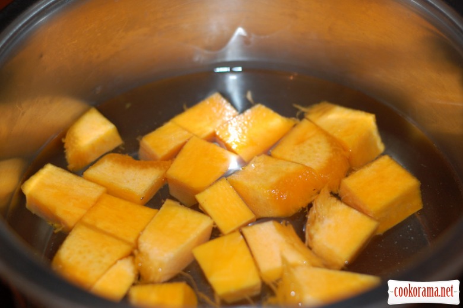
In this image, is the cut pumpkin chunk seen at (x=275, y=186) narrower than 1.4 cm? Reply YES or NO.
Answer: NO
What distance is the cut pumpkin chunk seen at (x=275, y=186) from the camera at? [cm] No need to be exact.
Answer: about 35 cm
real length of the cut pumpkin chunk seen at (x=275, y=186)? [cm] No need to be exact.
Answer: about 4 cm
